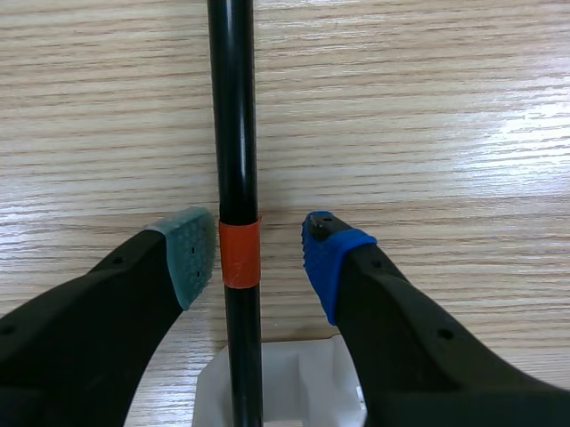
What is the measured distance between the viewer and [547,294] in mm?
158

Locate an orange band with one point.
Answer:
(240, 253)

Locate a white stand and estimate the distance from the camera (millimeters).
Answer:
(294, 382), 151 millimeters

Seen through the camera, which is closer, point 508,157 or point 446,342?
point 446,342

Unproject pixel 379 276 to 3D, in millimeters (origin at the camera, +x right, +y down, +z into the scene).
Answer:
(18, 13, 72)

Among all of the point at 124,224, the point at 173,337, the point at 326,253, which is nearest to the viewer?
the point at 326,253

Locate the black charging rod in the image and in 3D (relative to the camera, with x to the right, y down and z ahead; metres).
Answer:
(232, 107), at (-0.015, -0.027, 0.089)

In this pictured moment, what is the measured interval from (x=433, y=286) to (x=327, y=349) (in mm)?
55

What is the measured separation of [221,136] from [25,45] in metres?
0.078

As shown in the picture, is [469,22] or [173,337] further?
[173,337]

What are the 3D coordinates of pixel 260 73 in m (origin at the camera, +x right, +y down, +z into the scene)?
(-0.010, -0.046, 0.116)

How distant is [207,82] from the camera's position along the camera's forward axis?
11.7 centimetres

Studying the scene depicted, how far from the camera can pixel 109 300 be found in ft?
0.215

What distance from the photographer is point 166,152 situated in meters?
0.126

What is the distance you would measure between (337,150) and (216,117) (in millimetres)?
52

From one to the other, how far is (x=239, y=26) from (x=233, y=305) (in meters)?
0.075

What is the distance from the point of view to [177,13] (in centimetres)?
10.8

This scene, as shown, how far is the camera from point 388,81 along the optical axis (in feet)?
0.389

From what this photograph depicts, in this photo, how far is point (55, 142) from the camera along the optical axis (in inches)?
4.86

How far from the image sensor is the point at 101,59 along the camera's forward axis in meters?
0.113
